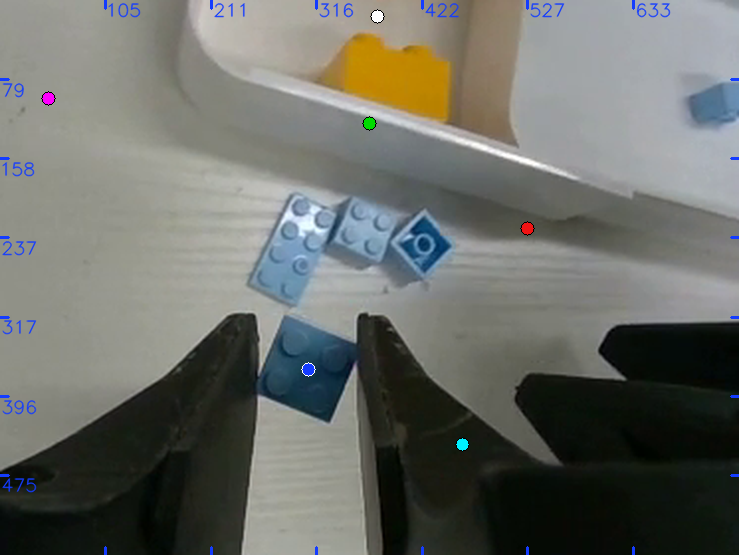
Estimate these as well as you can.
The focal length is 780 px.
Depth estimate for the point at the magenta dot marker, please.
218 mm
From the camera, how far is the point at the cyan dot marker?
86 mm
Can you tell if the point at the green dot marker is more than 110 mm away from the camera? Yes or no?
Yes
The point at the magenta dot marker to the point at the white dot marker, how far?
106 mm
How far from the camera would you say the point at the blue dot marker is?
156 mm
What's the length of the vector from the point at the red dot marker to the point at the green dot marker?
81 mm
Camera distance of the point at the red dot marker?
262 mm
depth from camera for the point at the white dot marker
251 mm
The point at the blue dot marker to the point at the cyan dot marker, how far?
74 mm
